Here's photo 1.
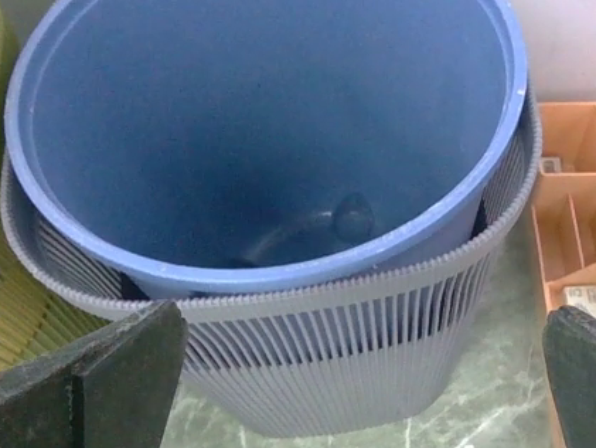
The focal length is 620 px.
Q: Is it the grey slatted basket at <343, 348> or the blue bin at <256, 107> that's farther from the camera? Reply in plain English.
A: From the camera's viewpoint, the farther of the grey slatted basket at <343, 348> and the blue bin at <256, 107> is the blue bin.
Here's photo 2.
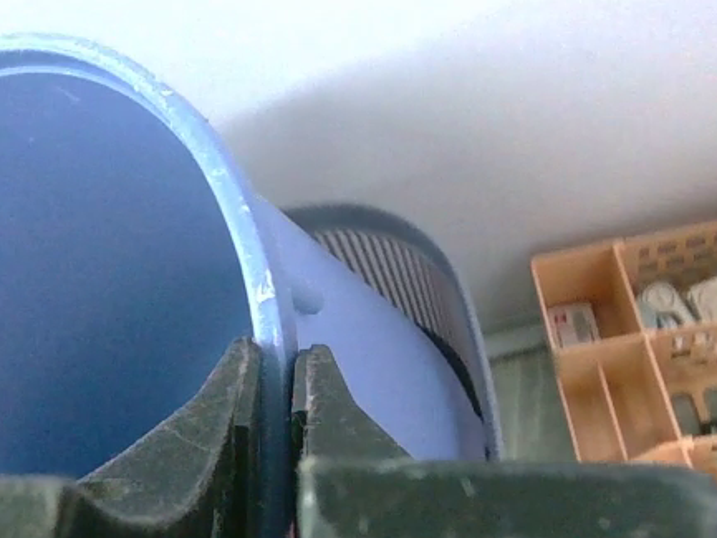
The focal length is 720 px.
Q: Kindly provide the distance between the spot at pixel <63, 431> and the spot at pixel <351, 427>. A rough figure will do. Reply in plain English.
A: Taking depth into account, the spot at pixel <63, 431> and the spot at pixel <351, 427> are 8 in apart.
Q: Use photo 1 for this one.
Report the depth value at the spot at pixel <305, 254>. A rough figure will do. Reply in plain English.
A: The distance from the camera to the spot at pixel <305, 254> comes out to 22 in.
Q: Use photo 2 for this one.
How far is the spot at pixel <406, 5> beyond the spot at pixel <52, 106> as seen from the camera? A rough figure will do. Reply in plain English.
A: Taking the spot at pixel <52, 106> as the reference, the spot at pixel <406, 5> is farther away by 7 in.
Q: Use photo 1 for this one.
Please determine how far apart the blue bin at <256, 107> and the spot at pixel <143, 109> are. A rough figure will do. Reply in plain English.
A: distance from the blue bin at <256, 107> to the spot at pixel <143, 109> is roughly 4 in
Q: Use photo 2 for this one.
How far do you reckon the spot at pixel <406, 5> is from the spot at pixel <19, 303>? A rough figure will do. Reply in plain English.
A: The straight-line distance between the spot at pixel <406, 5> and the spot at pixel <19, 303> is 10 in.
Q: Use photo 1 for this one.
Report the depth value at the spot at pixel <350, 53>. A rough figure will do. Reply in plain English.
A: In camera coordinates, the spot at pixel <350, 53> has a depth of 17 in.
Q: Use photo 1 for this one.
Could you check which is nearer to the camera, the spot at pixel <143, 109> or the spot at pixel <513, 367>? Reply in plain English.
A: Of the spot at pixel <143, 109> and the spot at pixel <513, 367>, nearest the camera position is the spot at pixel <143, 109>.
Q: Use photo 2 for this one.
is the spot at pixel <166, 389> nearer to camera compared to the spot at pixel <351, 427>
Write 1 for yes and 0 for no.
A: 0
